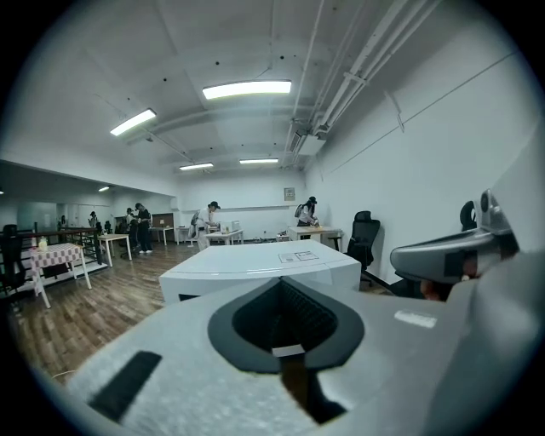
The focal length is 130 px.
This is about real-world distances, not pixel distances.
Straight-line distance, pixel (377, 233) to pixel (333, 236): 1167 mm.
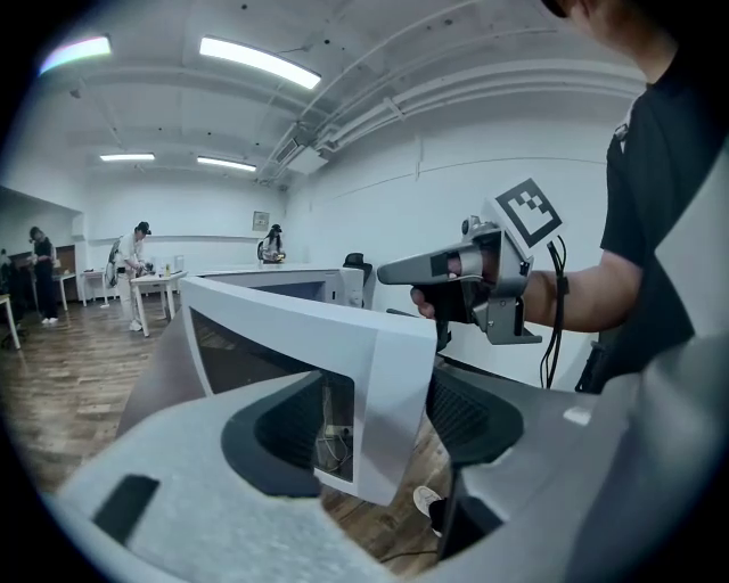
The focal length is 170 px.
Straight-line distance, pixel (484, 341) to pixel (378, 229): 1862 mm.
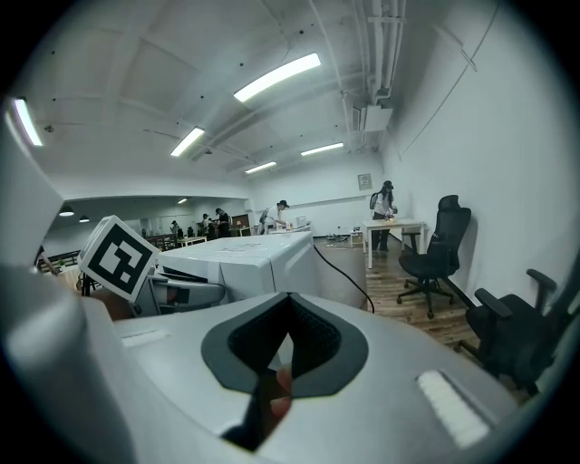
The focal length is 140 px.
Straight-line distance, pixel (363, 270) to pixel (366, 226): 1761 mm.
